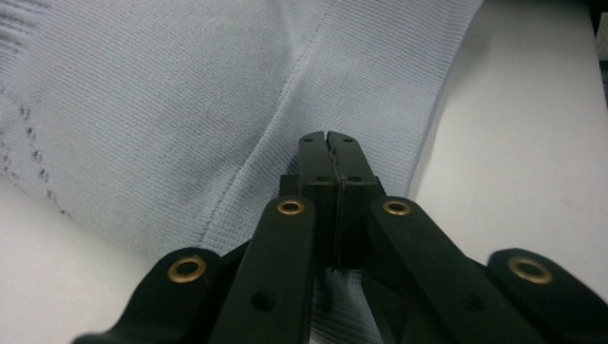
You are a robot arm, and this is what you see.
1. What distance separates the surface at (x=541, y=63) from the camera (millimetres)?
Looks like 146 mm.
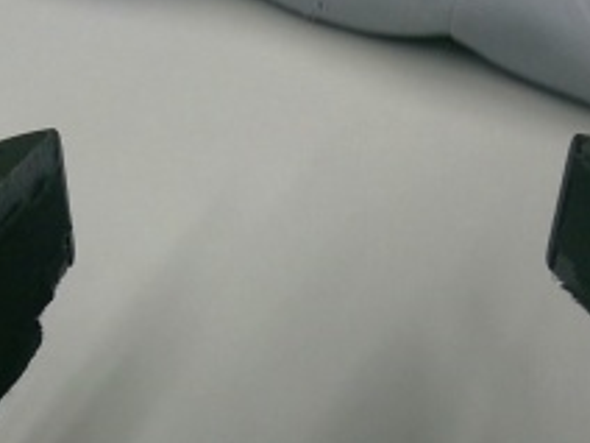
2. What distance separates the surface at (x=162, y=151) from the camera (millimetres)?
Looks like 203 mm.
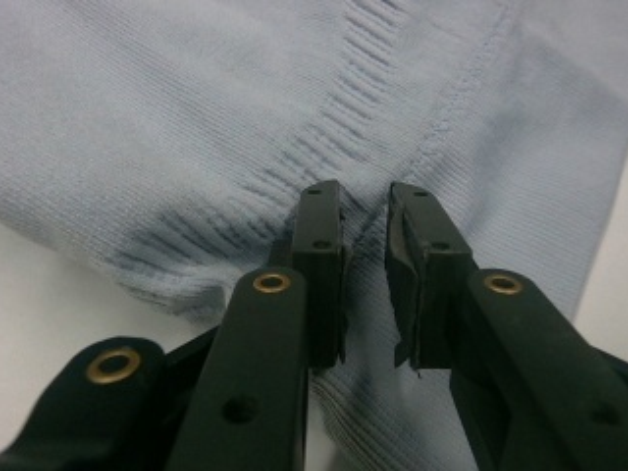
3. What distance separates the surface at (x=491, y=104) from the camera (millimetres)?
Looks like 133 mm.
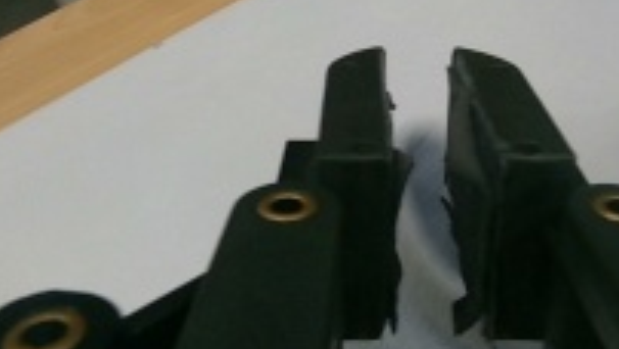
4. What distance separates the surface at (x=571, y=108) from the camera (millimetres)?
Looks like 259 mm.
